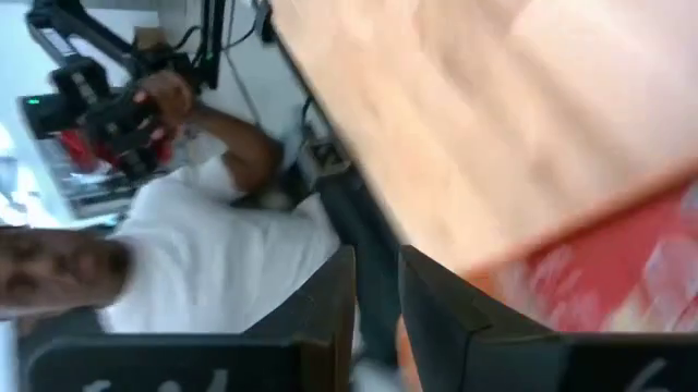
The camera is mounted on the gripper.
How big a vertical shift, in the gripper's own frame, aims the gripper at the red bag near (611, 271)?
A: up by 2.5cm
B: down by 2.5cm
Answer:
B
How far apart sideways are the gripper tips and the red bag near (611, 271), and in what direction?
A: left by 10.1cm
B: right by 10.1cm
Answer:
B
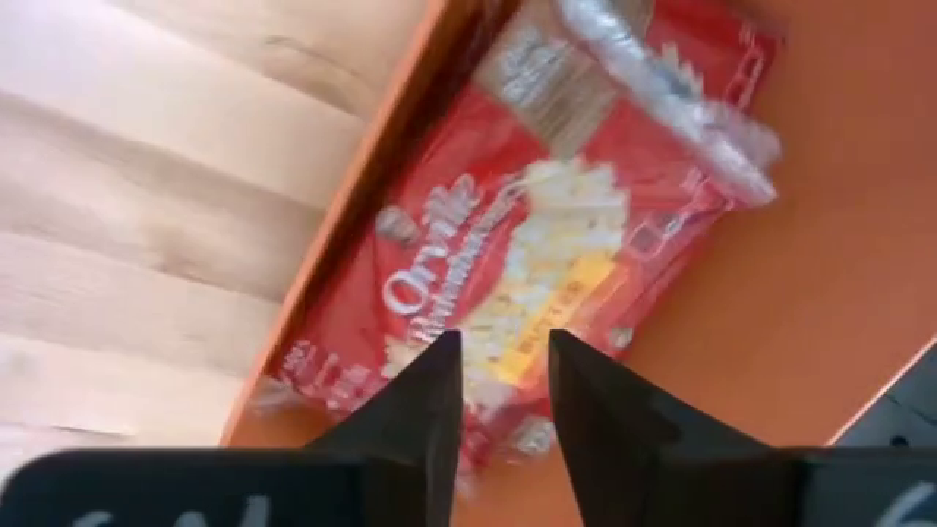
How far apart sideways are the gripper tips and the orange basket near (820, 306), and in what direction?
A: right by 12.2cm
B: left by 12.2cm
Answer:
A
